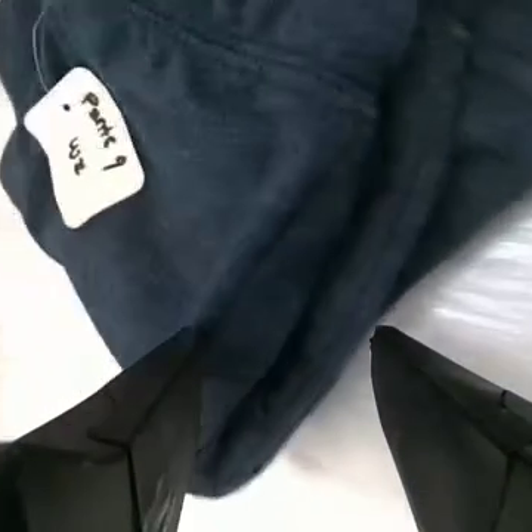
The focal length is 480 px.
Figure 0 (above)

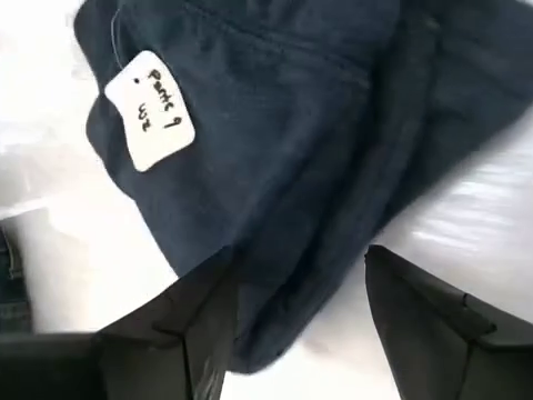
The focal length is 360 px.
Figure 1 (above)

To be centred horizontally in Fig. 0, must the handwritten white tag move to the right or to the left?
right

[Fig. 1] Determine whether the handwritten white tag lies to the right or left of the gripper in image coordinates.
left

